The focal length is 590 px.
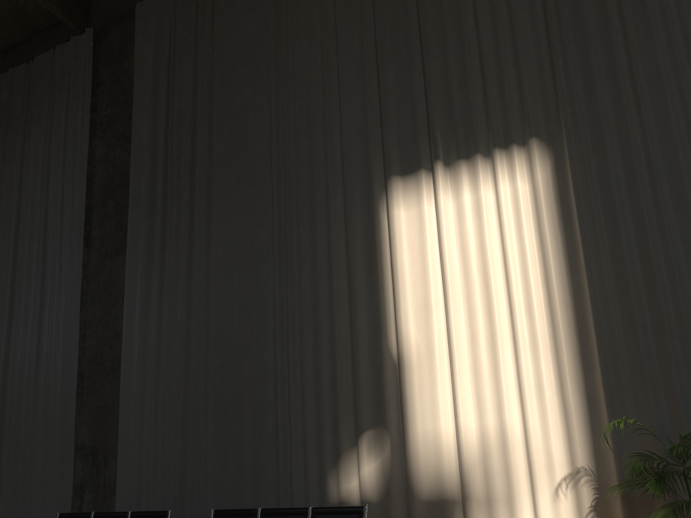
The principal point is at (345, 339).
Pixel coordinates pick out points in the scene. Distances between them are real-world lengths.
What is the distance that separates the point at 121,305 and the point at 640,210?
6.90 m

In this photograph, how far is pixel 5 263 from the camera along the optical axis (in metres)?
9.96

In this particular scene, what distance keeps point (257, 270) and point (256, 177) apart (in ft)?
4.20

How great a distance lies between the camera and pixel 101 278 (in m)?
9.05

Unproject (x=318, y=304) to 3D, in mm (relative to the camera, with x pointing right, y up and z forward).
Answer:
(-314, 408, 6985)

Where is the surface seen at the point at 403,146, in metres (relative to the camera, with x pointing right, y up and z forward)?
(0.68, 2.24, 6.89)

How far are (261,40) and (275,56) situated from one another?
465 mm

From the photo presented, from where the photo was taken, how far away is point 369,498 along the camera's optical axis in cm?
628

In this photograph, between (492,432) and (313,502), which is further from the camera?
(313,502)

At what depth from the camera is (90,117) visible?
389 inches

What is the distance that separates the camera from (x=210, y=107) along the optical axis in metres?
8.39

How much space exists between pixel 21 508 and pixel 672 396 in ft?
28.2

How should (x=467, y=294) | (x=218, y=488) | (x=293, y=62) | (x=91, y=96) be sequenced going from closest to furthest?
(x=467, y=294)
(x=218, y=488)
(x=293, y=62)
(x=91, y=96)

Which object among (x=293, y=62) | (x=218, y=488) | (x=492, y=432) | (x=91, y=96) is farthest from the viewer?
(x=91, y=96)

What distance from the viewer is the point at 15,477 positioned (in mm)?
8873

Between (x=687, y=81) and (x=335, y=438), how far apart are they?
16.3 feet

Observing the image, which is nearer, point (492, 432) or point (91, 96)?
point (492, 432)

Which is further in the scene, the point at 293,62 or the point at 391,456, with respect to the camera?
the point at 293,62

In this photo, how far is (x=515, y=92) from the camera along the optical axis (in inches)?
253

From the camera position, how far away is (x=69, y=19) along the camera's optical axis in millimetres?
9996

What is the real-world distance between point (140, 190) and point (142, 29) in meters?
2.78

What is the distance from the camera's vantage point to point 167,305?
8.06m

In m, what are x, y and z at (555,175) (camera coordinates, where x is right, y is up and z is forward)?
(2.15, 1.67, 6.06)
